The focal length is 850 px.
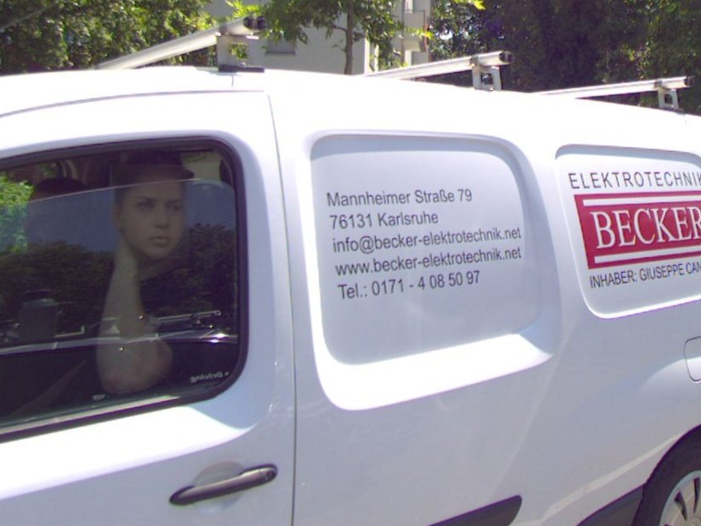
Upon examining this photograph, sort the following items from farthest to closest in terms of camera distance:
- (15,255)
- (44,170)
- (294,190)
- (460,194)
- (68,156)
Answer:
(15,255)
(460,194)
(294,190)
(68,156)
(44,170)

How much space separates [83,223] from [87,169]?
0.53 ft

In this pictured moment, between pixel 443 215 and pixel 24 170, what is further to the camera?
pixel 443 215

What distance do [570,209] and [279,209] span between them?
3.46 ft

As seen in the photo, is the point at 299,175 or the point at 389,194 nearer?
the point at 299,175

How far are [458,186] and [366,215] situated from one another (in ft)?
1.14

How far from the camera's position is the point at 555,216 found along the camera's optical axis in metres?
2.50

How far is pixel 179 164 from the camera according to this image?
2.17m

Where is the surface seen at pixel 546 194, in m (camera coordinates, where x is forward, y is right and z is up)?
(2.49, 0.59, 0.20)

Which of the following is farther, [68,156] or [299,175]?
[299,175]

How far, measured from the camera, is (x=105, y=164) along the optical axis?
1885 mm

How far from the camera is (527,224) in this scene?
244 centimetres

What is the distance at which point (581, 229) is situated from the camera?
2.55 meters

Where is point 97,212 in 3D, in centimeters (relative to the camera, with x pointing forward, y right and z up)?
(179, -51, 10)

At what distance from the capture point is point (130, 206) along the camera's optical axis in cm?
195

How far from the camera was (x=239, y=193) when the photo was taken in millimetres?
1978

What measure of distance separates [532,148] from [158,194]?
1212 millimetres

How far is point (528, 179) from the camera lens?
98.3 inches

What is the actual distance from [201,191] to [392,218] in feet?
1.58

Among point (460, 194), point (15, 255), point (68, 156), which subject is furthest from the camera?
point (15, 255)

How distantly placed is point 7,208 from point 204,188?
17.1 inches

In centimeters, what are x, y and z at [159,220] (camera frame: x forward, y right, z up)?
(205, -44, 10)

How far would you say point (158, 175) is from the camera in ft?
7.01
